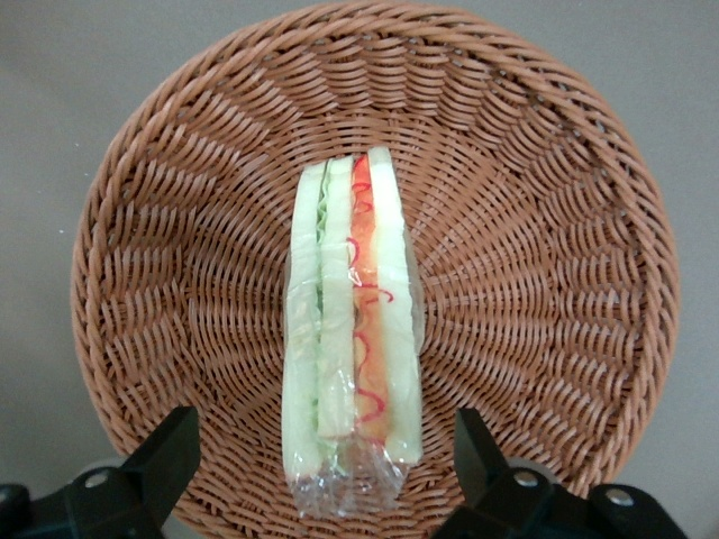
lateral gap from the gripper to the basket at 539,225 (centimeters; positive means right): +11
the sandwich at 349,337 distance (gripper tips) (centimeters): 3
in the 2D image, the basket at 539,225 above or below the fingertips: above
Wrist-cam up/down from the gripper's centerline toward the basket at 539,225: up
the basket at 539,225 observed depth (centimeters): 24
